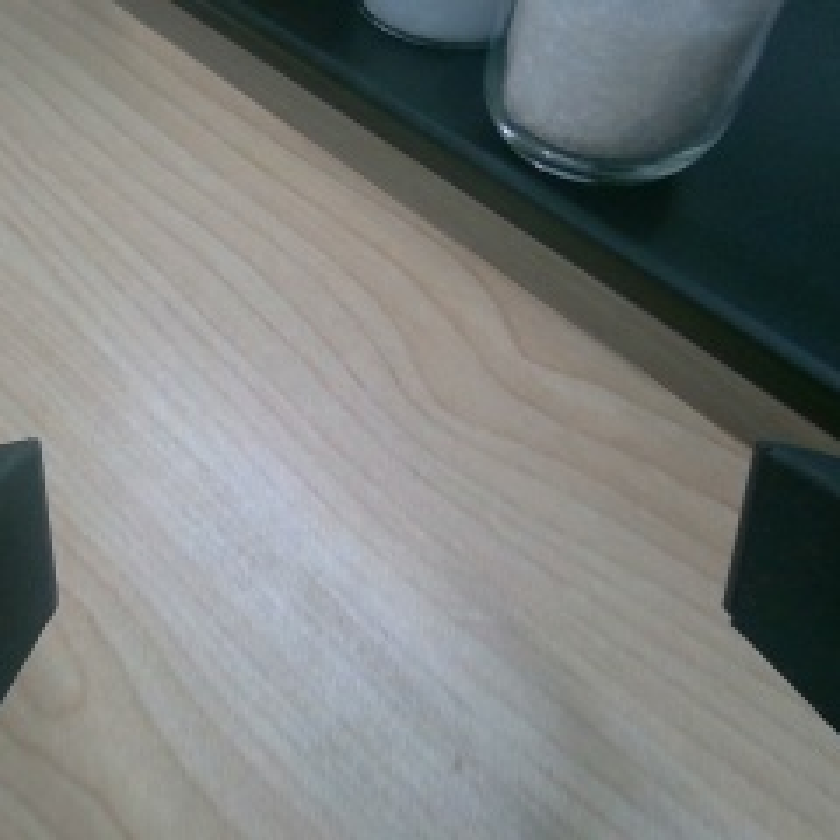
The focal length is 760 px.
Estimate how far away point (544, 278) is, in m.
0.171
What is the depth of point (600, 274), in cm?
15.9
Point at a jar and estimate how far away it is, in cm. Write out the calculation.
Pixel: (617, 75)
Opposite edges: (488, 91), (740, 91)
Span in pixels = 740 - 488 = 252 px
Real span ≈ 5.0 cm
Depth = focal length · real span / span in pixels = 760 · 5.0 / 252 = 15.1 cm
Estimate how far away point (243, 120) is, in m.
0.206
